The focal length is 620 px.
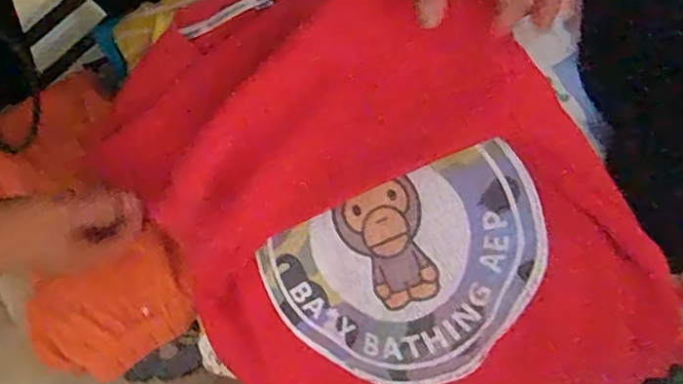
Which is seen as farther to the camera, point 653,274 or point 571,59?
point 571,59

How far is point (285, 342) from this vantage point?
0.478 metres

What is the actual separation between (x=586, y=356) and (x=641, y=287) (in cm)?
7.4

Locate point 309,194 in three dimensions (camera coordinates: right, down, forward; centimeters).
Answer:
(-2.4, 0.2, 45.1)

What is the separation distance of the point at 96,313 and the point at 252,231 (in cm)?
14.5

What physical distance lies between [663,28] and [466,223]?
35.0 cm

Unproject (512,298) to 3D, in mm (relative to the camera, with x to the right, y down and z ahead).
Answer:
(114, 71, 422)

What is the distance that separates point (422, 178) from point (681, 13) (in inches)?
14.31

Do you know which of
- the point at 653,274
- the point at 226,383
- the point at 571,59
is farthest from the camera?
the point at 226,383

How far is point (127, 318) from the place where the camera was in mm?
494

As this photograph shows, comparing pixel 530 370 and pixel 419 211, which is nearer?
pixel 419 211

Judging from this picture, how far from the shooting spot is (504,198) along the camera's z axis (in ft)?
1.373

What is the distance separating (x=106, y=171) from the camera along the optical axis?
0.496 metres

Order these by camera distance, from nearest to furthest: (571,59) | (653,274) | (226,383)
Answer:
(653,274) < (571,59) < (226,383)

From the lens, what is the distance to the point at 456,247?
1.368ft

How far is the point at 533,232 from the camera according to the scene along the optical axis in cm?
41.7

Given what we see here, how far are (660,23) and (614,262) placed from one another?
0.318 metres

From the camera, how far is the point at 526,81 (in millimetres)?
402

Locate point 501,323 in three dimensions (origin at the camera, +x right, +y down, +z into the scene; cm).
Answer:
(10.6, 8.7, 42.4)

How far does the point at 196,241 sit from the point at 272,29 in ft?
0.572

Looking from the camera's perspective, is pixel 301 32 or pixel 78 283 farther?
pixel 78 283

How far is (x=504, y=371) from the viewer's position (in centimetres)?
47.6

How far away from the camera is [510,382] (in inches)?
18.87
